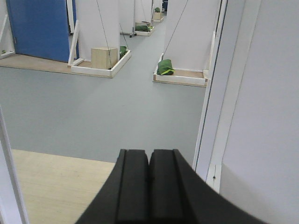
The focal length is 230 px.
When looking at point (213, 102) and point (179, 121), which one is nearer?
point (213, 102)

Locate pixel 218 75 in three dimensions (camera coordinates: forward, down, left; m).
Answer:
(0.502, -0.060, -0.148)

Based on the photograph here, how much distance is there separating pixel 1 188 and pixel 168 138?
1160mm

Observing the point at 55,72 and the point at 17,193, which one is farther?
the point at 55,72

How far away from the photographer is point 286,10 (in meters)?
0.44

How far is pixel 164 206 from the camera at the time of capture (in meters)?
0.07

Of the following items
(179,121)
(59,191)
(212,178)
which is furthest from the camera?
(179,121)

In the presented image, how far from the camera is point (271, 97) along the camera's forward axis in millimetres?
521

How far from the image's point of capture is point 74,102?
2.19 meters

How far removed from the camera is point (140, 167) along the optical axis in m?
0.09

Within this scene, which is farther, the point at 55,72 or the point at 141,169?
the point at 55,72

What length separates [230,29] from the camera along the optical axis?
0.46m

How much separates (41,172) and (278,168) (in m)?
1.23

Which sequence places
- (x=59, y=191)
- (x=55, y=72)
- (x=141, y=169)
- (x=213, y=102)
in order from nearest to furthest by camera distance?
(x=141, y=169)
(x=213, y=102)
(x=59, y=191)
(x=55, y=72)

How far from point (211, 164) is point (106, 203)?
58.1 centimetres

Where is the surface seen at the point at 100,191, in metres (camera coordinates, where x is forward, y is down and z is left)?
(0.082, 0.031, 0.017)

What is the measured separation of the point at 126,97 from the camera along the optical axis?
2367 millimetres

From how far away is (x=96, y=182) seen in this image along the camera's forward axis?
1291 mm

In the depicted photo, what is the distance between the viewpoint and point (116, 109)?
212.0 centimetres

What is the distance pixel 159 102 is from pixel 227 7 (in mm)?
1867

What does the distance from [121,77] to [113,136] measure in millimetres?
1310

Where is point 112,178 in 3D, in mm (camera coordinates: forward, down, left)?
(87, 29, 14)

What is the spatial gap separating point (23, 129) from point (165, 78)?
1.64 metres
